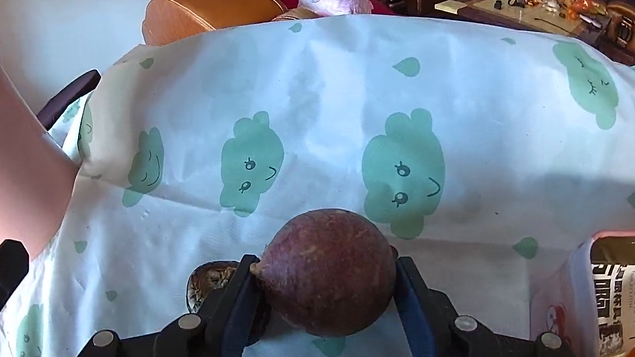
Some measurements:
Operator: How much jaw opening does the round dark purple fruit require?
Robot: Roughly 4.6 cm.
Operator: Of the cloud-print tablecloth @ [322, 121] and the pink-rimmed box, which lies nearer to the camera?
Robot: The pink-rimmed box.
Operator: What's the z-distance of the round dark purple fruit from the camera?
Robot: Roughly 9.2 cm.
